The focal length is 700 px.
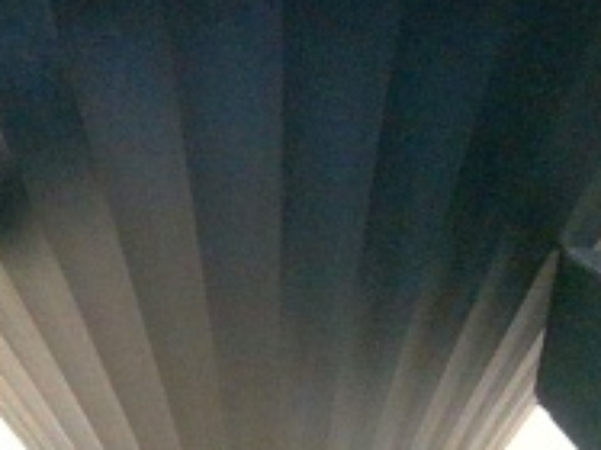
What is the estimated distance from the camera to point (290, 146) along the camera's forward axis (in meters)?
0.074

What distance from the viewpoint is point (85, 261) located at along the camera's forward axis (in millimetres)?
86

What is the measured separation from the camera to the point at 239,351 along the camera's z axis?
0.099 m

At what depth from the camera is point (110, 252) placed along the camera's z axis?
0.278 feet

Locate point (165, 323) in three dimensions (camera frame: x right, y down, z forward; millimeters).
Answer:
(-19, 13, 94)

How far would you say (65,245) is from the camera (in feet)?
0.279

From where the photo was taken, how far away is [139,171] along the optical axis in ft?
0.247

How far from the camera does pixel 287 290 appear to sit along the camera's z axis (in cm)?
9.0

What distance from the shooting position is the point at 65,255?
0.086 m

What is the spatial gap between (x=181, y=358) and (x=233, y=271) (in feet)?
0.067

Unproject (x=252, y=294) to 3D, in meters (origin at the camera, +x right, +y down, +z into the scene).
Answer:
(-0.006, 0.009, 0.090)

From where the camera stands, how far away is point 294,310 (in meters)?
0.093

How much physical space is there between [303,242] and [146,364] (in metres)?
0.036

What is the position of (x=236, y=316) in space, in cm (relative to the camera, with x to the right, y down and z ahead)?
(-0.9, 1.2, 9.3)
